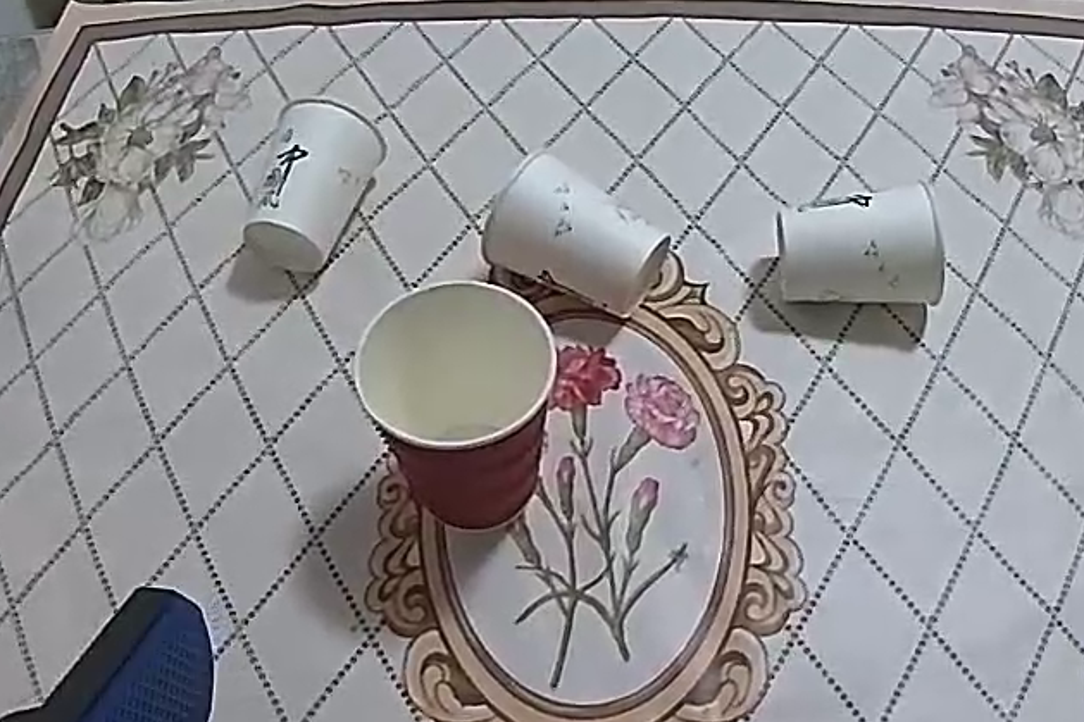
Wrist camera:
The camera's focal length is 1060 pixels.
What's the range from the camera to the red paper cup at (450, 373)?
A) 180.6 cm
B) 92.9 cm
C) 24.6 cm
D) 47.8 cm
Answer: D)
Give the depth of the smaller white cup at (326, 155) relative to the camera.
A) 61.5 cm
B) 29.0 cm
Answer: A)
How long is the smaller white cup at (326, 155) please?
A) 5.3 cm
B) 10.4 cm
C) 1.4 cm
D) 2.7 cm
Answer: B)
